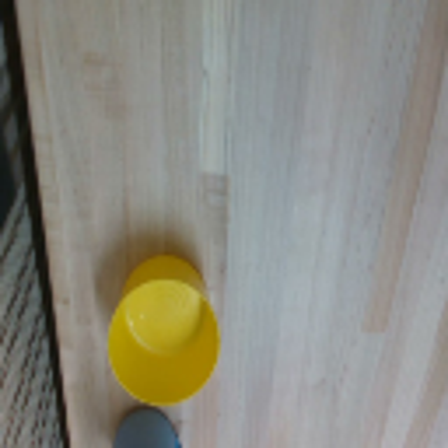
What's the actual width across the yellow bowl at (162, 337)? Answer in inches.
4.4
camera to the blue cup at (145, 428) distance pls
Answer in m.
0.516
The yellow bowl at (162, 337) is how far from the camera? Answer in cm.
48.2
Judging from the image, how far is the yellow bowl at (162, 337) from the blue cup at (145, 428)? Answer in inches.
3.8
